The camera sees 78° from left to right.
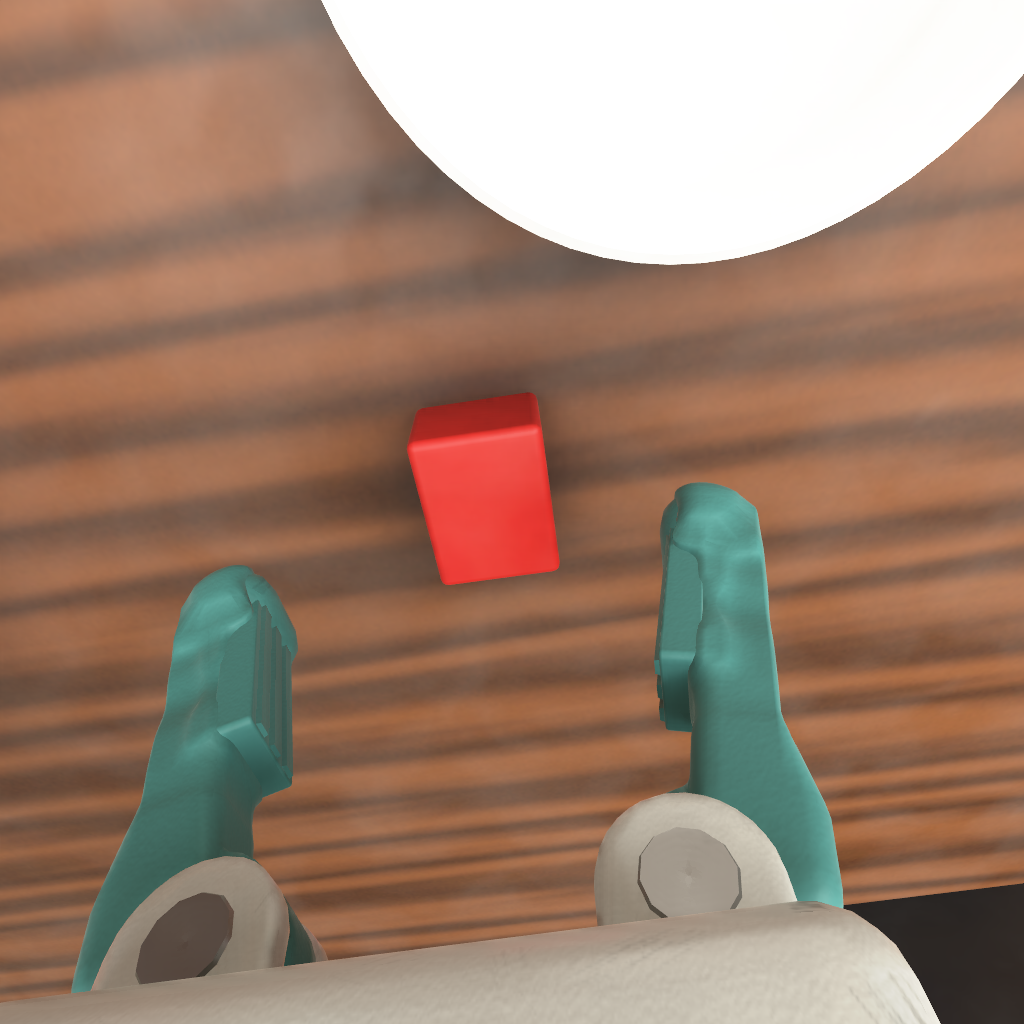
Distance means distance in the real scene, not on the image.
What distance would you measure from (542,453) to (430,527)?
32 mm

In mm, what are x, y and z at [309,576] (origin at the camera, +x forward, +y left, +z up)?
(180, 58, -19)

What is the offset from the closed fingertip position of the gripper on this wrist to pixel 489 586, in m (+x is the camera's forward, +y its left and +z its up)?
(0.061, -0.002, -0.011)

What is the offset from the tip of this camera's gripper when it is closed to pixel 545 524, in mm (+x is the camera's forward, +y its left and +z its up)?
(24, -16, 8)

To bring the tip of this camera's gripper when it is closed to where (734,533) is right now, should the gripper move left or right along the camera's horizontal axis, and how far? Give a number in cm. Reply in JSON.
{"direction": "right", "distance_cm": 4.4}

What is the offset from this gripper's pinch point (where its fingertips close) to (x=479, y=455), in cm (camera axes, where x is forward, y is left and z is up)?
(1.4, -0.1, 2.3)

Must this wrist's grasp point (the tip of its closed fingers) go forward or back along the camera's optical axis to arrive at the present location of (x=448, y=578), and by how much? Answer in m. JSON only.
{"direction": "forward", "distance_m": 0.032}

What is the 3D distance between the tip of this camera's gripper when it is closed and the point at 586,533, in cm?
6.0

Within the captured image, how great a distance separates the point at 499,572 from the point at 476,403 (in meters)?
0.041

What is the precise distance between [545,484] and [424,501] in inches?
1.10

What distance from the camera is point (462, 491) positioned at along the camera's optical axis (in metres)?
0.141

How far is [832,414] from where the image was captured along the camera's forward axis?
0.157 meters

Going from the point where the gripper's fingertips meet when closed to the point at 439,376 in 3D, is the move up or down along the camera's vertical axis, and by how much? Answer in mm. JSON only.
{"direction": "up", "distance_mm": 44}

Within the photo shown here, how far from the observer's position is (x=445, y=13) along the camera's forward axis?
0.102 m

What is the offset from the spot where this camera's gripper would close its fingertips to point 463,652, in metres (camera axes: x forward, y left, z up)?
(0.075, 0.007, -0.033)

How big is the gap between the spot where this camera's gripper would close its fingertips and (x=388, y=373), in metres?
0.056

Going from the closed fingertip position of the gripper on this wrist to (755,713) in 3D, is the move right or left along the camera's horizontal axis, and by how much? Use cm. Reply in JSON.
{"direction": "right", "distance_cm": 3.7}

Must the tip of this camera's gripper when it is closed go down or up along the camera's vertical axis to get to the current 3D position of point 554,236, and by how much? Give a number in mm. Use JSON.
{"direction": "up", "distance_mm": 54}

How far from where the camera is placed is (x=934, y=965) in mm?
379

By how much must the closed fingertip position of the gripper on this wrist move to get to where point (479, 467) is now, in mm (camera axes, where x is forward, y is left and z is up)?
(16, -1, 21)
